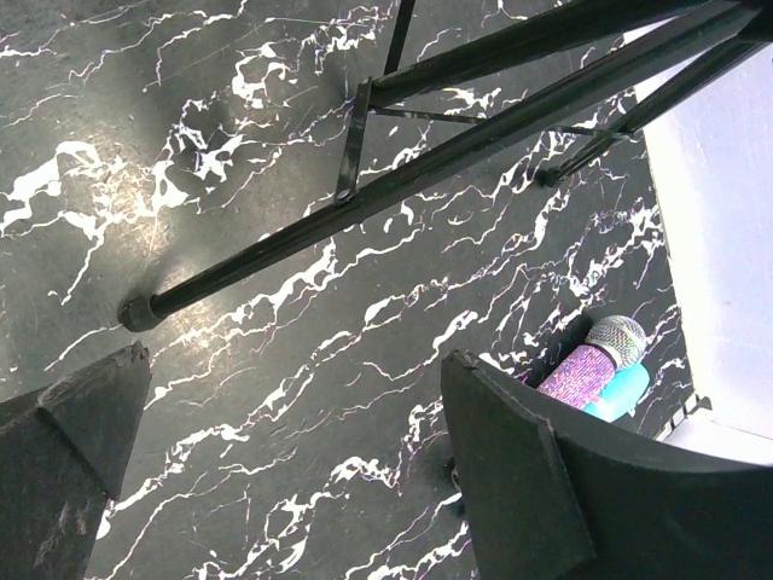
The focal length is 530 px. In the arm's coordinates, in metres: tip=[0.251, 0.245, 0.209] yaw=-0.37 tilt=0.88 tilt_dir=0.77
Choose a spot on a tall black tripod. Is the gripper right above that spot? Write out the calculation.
Tall black tripod: pixel (718, 29)
Where the gripper would land: (170, 303)
Gap right in the image ~ 0.118 m
Gap up in the image ~ 0.094 m
Image right, in the arm's axes = (cos(yaw), sin(yaw)) = (cos(-0.37), sin(-0.37)) = (0.932, -0.362)
Image up, in the arm's axes = (-sin(yaw), cos(yaw)) = (0.362, 0.932)
Move = gap right * image right + gap up * image up = 0.118 * (0.932, -0.362) + 0.094 * (0.362, 0.932) = (0.144, 0.045) m
New position = tip + move = (0.251, 0.245) + (0.144, 0.045) = (0.395, 0.290) m
Length of the move = sqrt(0.144**2 + 0.045**2) = 0.151 m
Lined up (within 0.02 m)? 0.151 >= 0.02, so no
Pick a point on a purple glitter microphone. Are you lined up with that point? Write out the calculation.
Purple glitter microphone: pixel (610, 353)
Where the gripper would land: (170, 303)
Gap right in the image ~ 0.404 m
Gap up in the image ~ -0.071 m
Image right, in the arm's axes = (cos(yaw), sin(yaw)) = (cos(-0.37), sin(-0.37)) = (0.932, -0.362)
Image up, in the arm's axes = (-sin(yaw), cos(yaw)) = (0.362, 0.932)
Move = gap right * image right + gap up * image up = 0.404 * (0.932, -0.362) + (-0.071) * (0.362, 0.932) = (0.351, -0.212) m
New position = tip + move = (0.251, 0.245) + (0.351, -0.212) = (0.602, 0.033) m
Length of the move = sqrt(0.351**2 + (-0.212)**2) = 0.410 m
Lined up (within 0.02 m)? 0.410 >= 0.02, so no
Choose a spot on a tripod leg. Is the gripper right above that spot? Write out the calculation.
Tripod leg: pixel (685, 83)
Where the gripper would land: (170, 303)
Gap right in the image ~ 0.211 m
Gap up in the image ~ 0.106 m
Image right, in the arm's axes = (cos(yaw), sin(yaw)) = (cos(-0.37), sin(-0.37)) = (0.932, -0.362)
Image up, in the arm's axes = (-sin(yaw), cos(yaw)) = (0.362, 0.932)
Move = gap right * image right + gap up * image up = 0.211 * (0.932, -0.362) + 0.106 * (0.362, 0.932) = (0.235, 0.022) m
New position = tip + move = (0.251, 0.245) + (0.235, 0.022) = (0.486, 0.267) m
Length of the move = sqrt(0.235**2 + 0.022**2) = 0.236 m
Lined up (within 0.02 m)? 0.236 >= 0.02, so no
